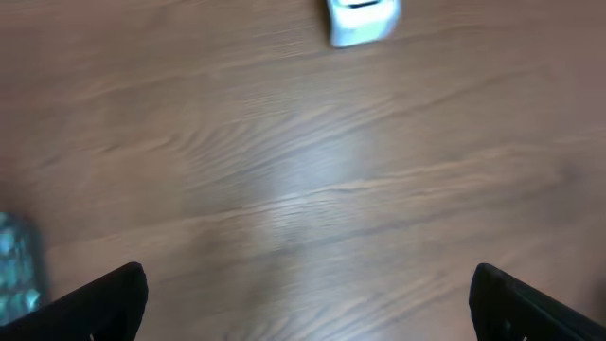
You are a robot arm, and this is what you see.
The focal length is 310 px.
- camera to the scanner at <363, 22> distance pls
Measure in cm.
= 44.0
- How far are the scanner at <363, 22> and the spot at <424, 220> from each other? Measure in cm.
= 30.6
- Please estimate how far the spot at <279, 267> lies from the spot at <221, 95>. Measure in cm.
= 26.8
- Depth estimate for the spot at <549, 222>, please. Measure in cm.
= 48.7
